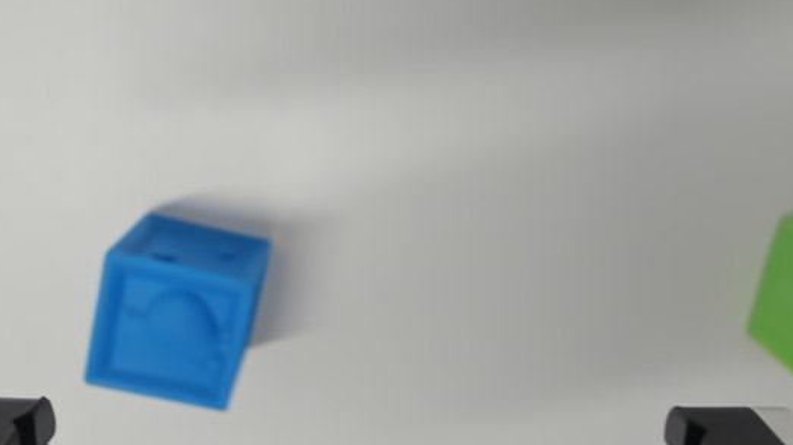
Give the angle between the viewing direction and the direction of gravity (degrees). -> 17°.
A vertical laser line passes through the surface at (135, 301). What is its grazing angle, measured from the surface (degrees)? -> 85°.
